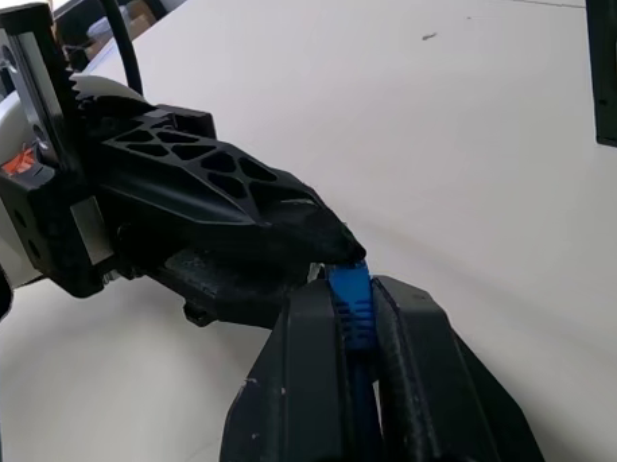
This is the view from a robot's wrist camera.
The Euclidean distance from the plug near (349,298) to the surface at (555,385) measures 0.11 m.
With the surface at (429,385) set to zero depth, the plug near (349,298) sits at 0.03 m.
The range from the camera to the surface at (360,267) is 0.10 m.
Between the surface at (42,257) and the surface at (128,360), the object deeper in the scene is the surface at (128,360).
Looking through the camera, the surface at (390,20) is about 0.37 m away.
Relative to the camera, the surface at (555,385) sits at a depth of 0.16 m.
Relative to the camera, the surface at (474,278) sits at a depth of 0.20 m.
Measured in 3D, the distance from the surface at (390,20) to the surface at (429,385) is 0.35 m.
